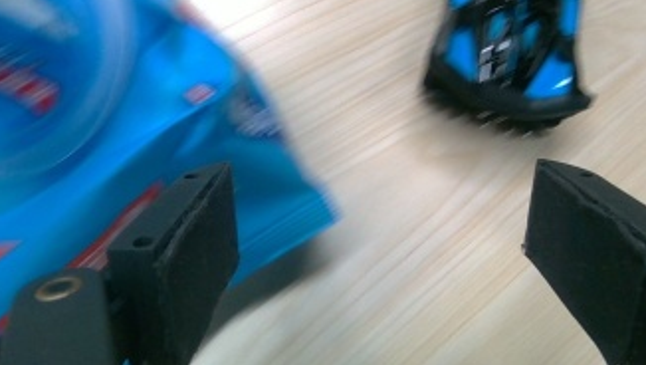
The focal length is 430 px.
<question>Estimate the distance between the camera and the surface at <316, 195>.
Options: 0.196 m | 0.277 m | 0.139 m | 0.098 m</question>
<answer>0.139 m</answer>
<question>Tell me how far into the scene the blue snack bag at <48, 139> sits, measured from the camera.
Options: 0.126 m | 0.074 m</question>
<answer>0.126 m</answer>
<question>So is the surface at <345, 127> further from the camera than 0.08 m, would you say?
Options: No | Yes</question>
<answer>Yes</answer>
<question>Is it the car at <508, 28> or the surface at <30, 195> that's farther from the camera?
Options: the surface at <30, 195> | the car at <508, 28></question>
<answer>the car at <508, 28></answer>
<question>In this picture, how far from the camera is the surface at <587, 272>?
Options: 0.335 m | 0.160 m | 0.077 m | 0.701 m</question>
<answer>0.077 m</answer>
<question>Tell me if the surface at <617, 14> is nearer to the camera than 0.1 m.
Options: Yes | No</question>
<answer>No</answer>
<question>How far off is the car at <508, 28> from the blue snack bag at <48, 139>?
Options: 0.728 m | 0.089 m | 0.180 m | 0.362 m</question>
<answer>0.180 m</answer>
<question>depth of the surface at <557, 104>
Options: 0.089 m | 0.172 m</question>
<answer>0.172 m</answer>
